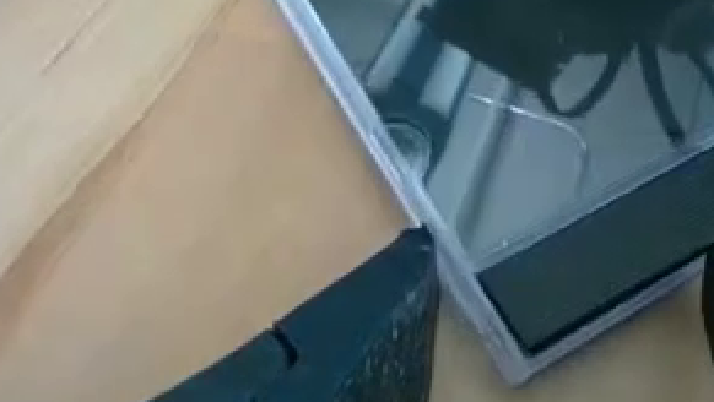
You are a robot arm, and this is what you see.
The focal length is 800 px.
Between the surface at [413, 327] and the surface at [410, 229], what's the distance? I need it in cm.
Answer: 1.9 centimeters
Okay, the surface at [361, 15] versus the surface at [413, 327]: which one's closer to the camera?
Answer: The surface at [413, 327]
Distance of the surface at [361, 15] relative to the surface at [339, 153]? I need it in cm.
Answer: 2.6 centimeters
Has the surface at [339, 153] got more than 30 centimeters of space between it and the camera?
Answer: No
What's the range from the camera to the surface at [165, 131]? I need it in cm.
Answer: 12.0 centimeters
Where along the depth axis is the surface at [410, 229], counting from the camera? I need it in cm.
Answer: 10.8 centimeters
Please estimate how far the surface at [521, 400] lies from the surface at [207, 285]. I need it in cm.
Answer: 4.4 centimeters
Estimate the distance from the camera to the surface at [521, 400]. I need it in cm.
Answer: 10.2 centimeters
